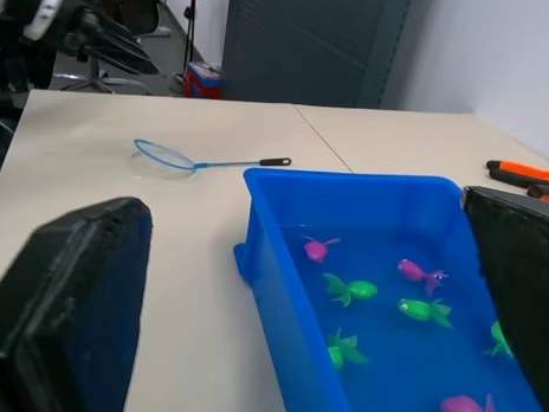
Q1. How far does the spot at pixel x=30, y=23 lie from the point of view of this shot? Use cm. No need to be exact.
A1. 41 centimetres

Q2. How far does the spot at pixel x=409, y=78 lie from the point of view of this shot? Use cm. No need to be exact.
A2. 103 centimetres

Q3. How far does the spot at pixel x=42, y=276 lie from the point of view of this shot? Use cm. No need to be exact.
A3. 6 centimetres

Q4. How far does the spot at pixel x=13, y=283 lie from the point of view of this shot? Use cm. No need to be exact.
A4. 6 centimetres

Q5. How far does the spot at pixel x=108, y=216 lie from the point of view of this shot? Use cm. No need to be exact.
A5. 8 centimetres

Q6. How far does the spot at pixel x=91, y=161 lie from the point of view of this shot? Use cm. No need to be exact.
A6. 48 centimetres

